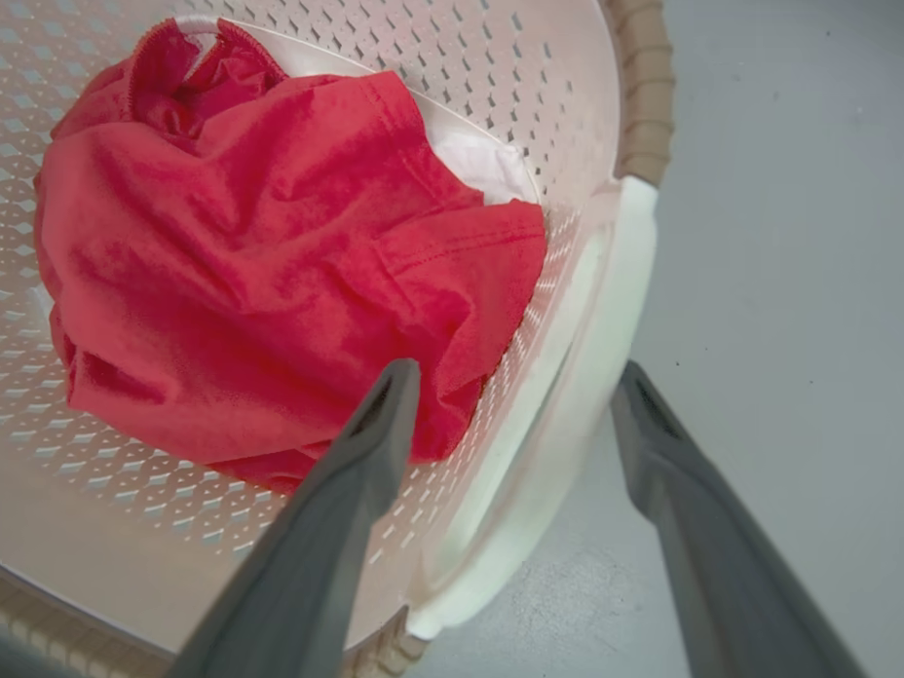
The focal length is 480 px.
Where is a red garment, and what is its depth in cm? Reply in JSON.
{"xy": [273, 274], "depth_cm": 19.6}
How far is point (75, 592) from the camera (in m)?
0.131
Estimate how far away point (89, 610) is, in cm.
12.9
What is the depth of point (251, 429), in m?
0.182
